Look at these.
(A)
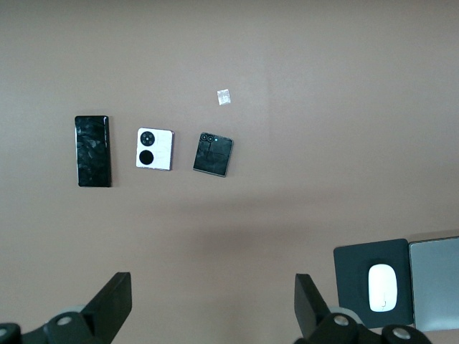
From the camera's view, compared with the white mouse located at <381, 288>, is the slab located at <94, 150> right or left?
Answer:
left
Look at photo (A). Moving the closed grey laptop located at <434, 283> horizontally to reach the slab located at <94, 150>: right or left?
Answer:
left
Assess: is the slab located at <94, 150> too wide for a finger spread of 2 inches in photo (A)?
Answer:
yes
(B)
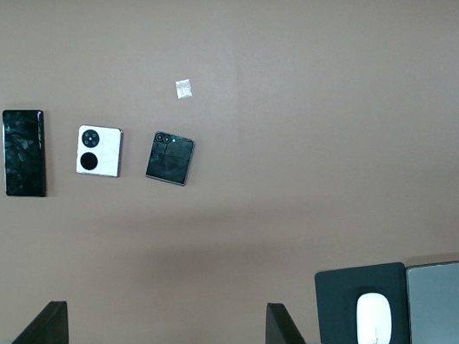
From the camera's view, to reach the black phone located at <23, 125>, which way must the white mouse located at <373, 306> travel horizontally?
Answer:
left
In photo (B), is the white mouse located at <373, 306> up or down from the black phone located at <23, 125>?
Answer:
down
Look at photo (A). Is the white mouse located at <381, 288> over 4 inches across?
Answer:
no
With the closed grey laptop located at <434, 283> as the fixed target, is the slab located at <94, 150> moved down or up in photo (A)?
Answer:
down
